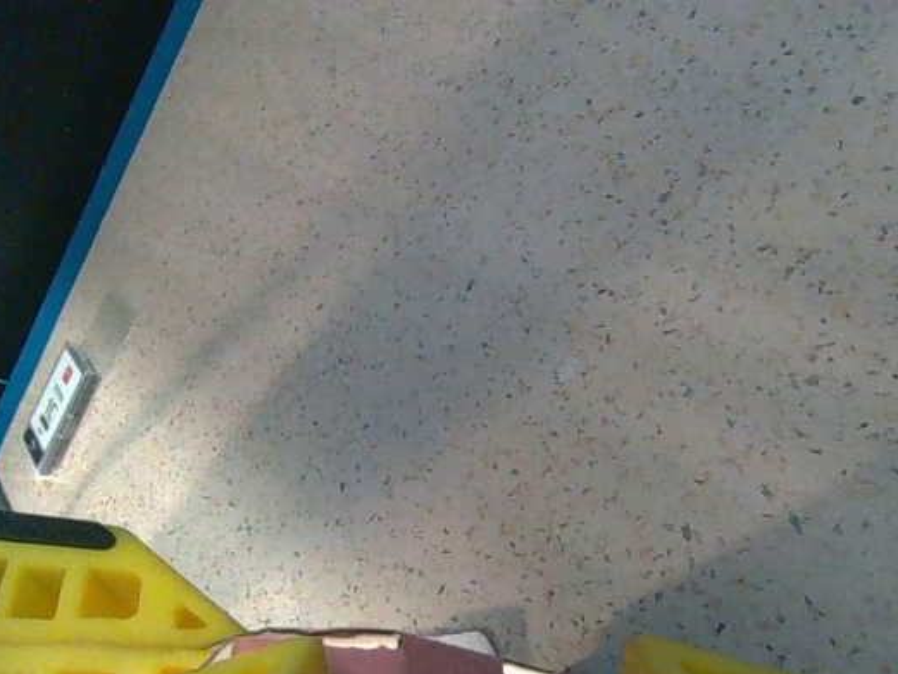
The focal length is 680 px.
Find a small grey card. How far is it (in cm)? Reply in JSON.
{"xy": [59, 411], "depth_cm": 47.9}
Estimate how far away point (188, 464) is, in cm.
38.2
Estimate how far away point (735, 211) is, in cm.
22.2
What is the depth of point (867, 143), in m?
0.202
